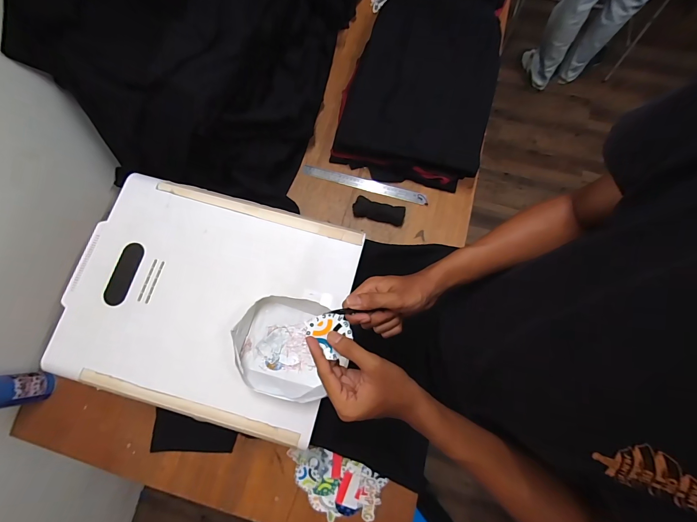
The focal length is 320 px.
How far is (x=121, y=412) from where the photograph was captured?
2.317 ft

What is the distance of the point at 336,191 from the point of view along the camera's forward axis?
81.6 cm

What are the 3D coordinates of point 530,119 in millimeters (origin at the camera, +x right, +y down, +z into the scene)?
(1002, -778, 1731)

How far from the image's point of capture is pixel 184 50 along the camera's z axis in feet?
1.829

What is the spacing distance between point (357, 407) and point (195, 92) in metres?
0.576

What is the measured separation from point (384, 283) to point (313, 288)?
0.203m

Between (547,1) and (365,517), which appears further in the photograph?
(547,1)

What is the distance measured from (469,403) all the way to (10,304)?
890 millimetres

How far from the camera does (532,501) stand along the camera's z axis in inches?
12.72

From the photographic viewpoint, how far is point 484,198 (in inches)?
64.03

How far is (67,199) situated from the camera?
2.290 ft

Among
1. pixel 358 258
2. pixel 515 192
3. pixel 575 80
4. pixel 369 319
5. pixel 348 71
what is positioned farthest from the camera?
pixel 575 80

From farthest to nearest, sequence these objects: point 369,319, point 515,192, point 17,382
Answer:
point 515,192, point 17,382, point 369,319

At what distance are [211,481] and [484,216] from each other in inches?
59.74

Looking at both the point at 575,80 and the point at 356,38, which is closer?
the point at 356,38

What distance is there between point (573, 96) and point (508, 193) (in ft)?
2.398

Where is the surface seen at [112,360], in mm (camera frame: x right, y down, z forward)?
(-419, 178, 561)

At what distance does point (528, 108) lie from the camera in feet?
5.704

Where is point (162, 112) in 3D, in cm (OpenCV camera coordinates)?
(-34.2, -27.4, 58.0)

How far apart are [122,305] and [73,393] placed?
1.109 ft

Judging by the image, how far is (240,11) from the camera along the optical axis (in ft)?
1.971

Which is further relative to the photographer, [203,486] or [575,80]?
[575,80]

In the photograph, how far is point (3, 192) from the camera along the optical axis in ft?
2.015
